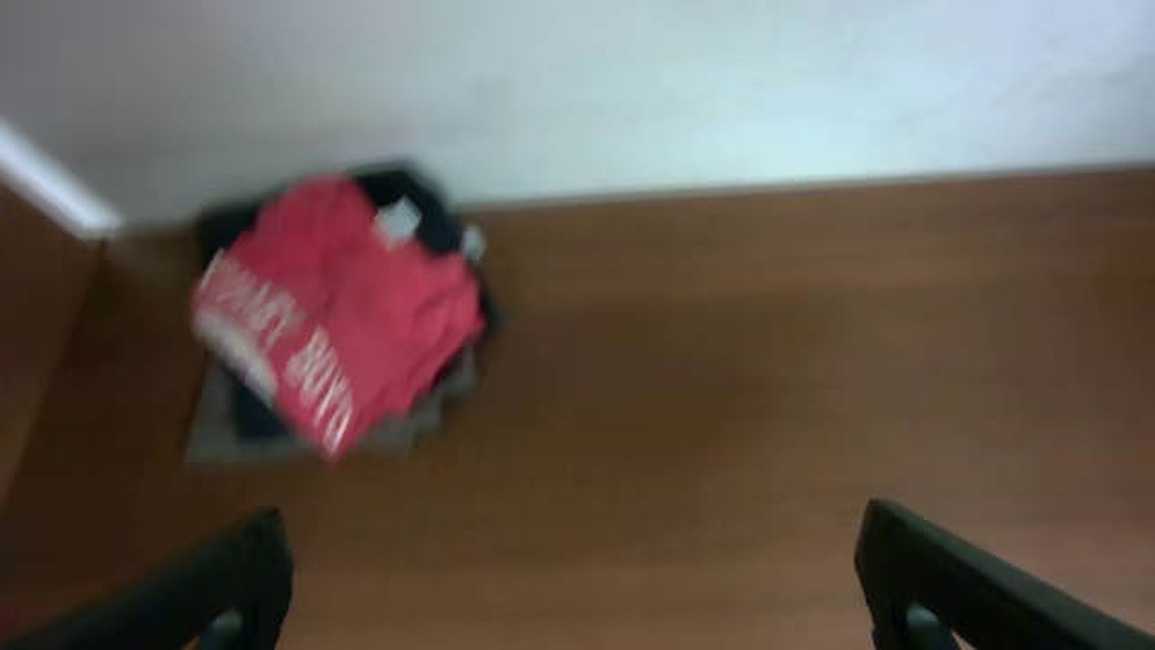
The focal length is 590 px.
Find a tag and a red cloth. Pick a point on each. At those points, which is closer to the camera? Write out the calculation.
Tag: pixel (399, 217), depth ≈ 62.8 cm
Red cloth: pixel (334, 313), depth ≈ 57.0 cm
Depths: 57.0 < 62.8
Answer: red cloth
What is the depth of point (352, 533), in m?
0.561
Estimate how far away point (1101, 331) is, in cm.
61.8
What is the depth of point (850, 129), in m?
0.651
